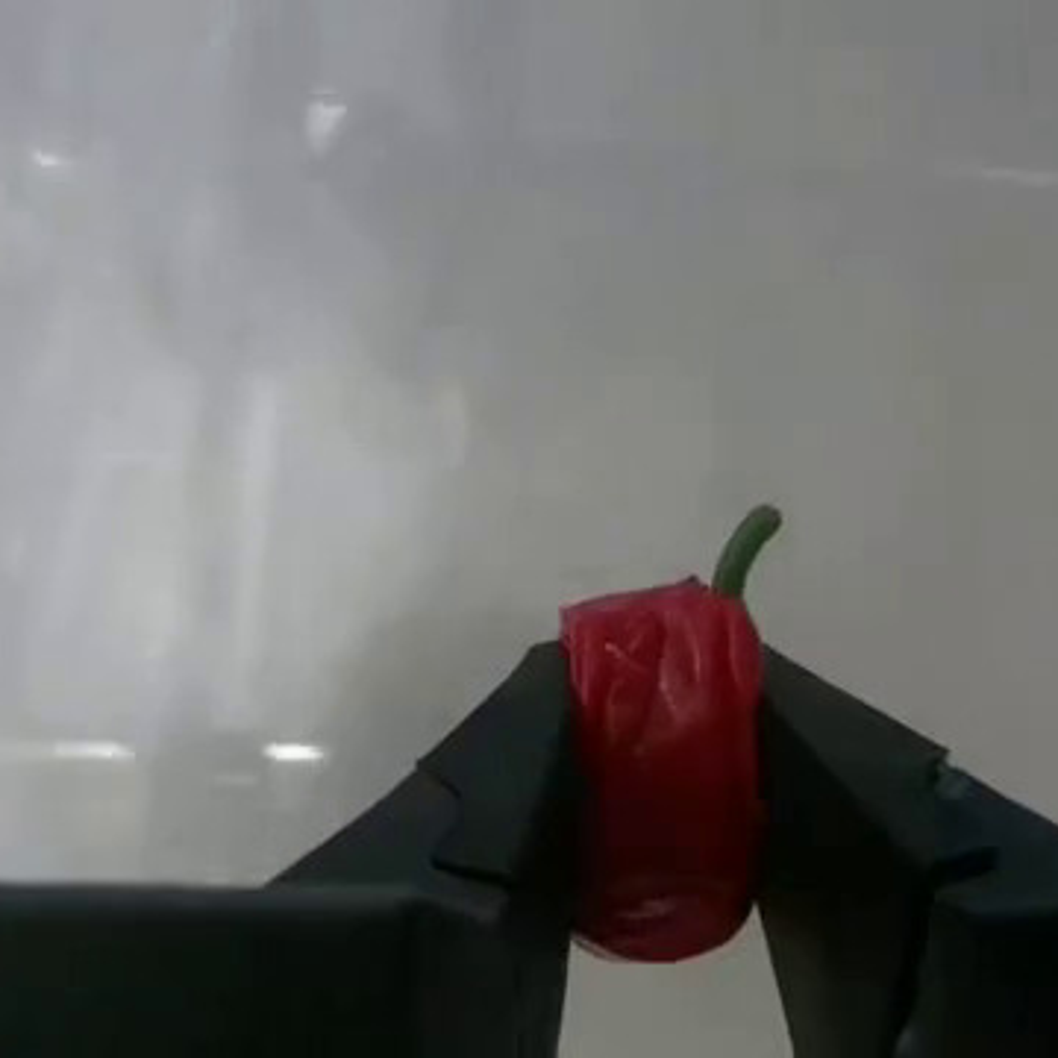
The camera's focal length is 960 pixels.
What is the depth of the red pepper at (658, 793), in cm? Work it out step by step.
True span ≈ 3.6 cm
Endpoints: (650, 960), (669, 584)
Span in the image = √((669 − 650)² + (960 − 584)²) = 376 px
Depth = focal length × true span / span in the image = 960 × 3.6 / 376 = 9.2 cm
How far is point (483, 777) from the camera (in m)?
0.07
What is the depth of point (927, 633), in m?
0.17
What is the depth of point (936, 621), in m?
0.17
